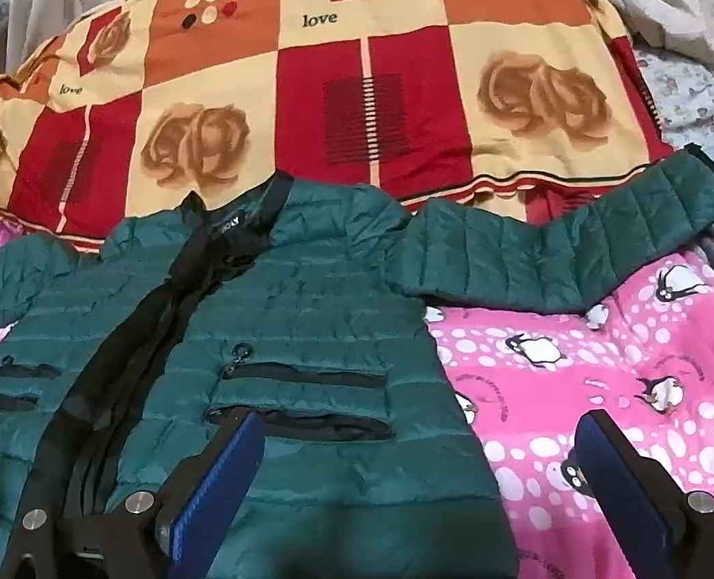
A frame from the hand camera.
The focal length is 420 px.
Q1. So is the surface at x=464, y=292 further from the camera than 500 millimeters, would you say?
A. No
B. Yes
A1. A. No

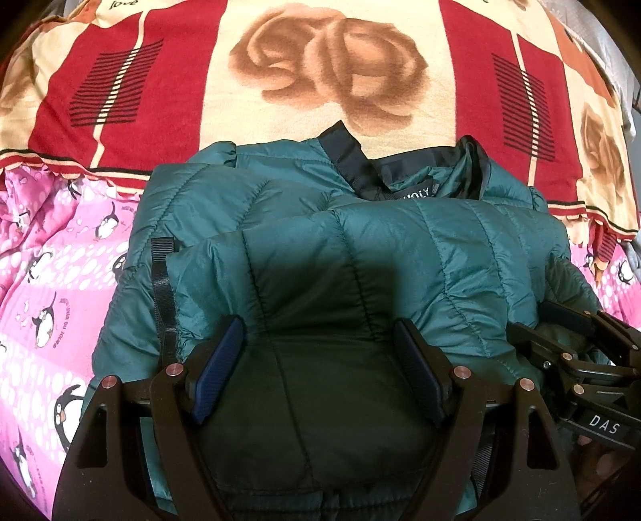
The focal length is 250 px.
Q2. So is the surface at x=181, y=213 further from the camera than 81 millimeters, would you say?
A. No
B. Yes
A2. B. Yes

